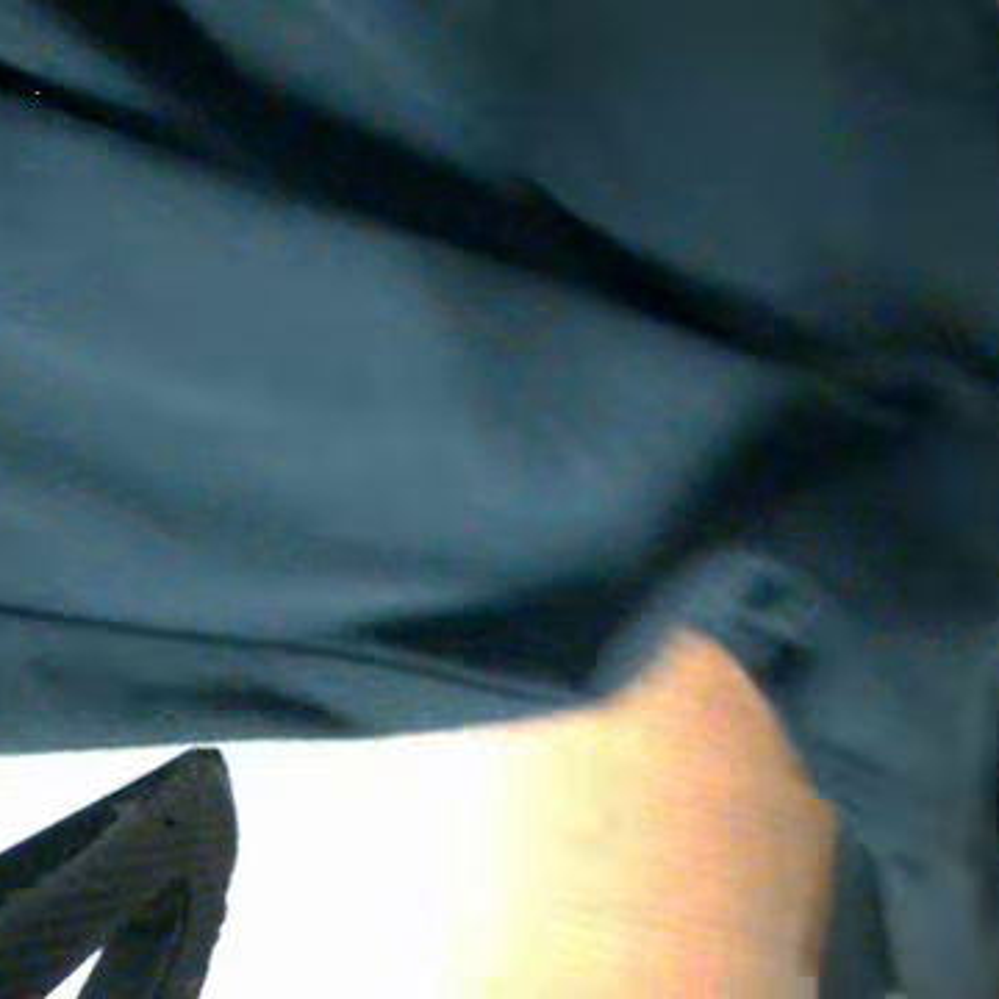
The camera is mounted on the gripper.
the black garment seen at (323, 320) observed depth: 0.165 m
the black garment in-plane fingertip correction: 0.057 m to the left, then 0.032 m up
